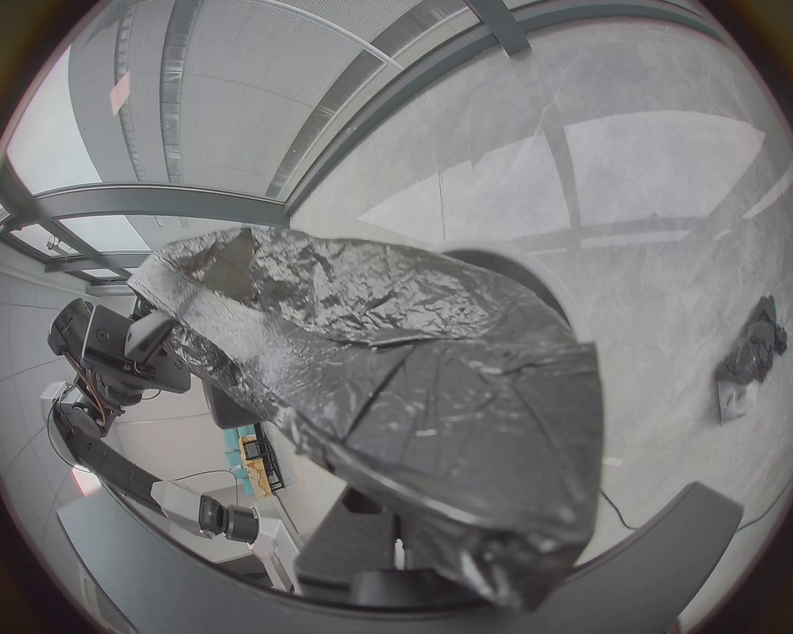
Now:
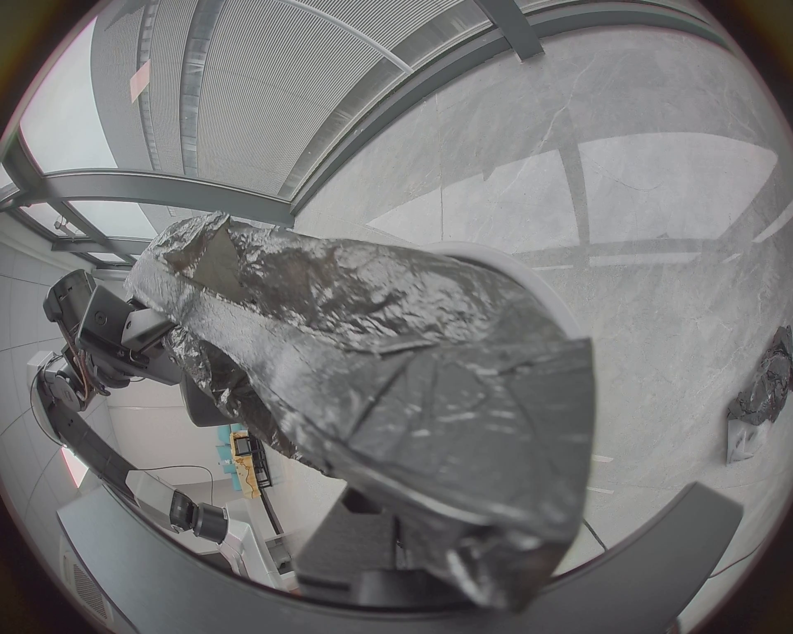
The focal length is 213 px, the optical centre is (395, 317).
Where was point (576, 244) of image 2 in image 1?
[569, 229]
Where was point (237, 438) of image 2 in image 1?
[246, 443]
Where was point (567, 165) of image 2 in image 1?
[557, 158]
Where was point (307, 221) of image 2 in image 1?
[304, 220]
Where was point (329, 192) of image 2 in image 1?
[324, 191]
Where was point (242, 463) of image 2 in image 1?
[253, 467]
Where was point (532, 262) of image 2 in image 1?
[529, 249]
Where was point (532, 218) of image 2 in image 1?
[527, 209]
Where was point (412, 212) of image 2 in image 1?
[412, 207]
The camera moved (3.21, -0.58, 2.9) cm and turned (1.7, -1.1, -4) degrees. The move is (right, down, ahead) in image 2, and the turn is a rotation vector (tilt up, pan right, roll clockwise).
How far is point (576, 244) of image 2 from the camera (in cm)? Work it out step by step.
Match in image 1: (569, 229)
Lens distortion: too large to triangulate
Depth by eye ≈ 24.9 cm
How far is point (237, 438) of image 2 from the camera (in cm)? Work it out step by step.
Match in image 1: (246, 443)
Lens distortion: too large to triangulate
Depth by eye ≈ 240.0 cm
